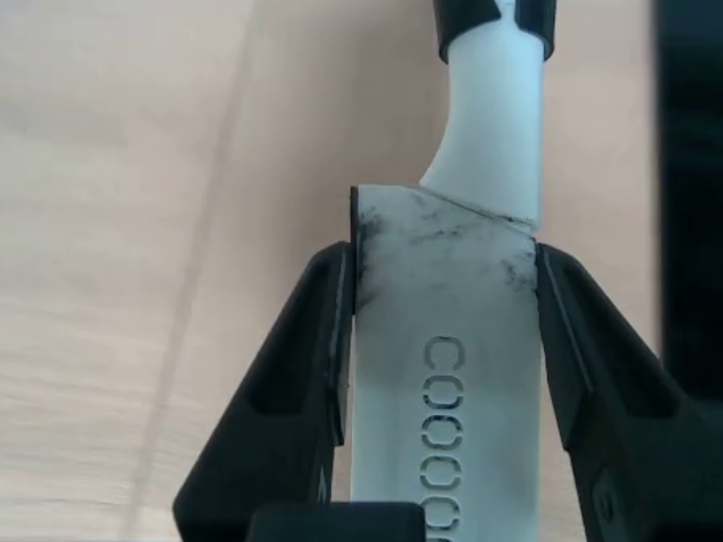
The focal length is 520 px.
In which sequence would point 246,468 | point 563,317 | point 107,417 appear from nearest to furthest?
point 246,468
point 563,317
point 107,417

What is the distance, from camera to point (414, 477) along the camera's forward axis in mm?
119

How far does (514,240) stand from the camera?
122 mm

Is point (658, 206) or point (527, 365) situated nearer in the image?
point (527, 365)

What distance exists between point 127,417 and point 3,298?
0.257 ft

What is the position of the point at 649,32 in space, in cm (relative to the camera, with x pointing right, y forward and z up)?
(15.2, 26.1, 12.7)

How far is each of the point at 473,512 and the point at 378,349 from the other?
44 millimetres

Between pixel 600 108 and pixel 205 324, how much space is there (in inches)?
8.46

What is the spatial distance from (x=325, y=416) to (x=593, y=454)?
46 mm

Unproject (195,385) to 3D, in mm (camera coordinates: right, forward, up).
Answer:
(-68, 219, -48)

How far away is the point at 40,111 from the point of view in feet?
0.864

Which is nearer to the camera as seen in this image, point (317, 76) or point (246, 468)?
point (246, 468)

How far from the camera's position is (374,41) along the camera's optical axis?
26.9cm

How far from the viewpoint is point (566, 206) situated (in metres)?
0.234

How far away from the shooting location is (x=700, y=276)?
0.221 metres

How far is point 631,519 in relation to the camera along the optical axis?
69mm

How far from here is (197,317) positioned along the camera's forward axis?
0.228 metres

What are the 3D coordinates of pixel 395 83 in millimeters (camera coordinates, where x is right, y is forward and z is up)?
(17, 261, 95)

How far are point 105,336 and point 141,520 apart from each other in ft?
0.249

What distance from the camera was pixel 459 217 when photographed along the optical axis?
12.3cm

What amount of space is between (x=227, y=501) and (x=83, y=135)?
0.241m

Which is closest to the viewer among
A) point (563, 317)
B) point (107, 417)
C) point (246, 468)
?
point (246, 468)

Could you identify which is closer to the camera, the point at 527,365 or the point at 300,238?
the point at 527,365
